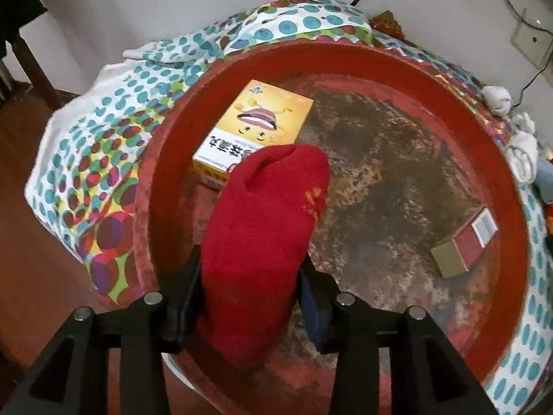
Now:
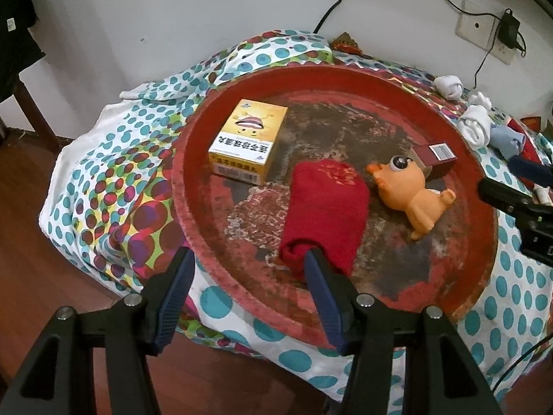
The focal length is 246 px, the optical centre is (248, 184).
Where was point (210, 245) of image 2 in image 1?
hidden
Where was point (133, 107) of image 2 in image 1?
[135, 68]
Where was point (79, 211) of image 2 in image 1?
[62, 190]
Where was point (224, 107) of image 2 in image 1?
[227, 89]
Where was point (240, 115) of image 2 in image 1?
[246, 104]
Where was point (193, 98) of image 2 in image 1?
[200, 64]
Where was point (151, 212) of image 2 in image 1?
[117, 227]
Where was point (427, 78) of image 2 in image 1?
[473, 82]
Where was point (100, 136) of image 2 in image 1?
[96, 99]
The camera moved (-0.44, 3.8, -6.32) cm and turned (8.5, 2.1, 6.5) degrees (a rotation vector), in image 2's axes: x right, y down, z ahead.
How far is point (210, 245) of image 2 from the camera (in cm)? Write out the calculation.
Match in image 1: hidden, so can't triangulate
Estimated depth ≈ 17.9 cm
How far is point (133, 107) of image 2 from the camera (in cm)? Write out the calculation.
Match in image 1: (135, 68)
Lens distortion: too large to triangulate
Estimated depth ≈ 56.1 cm
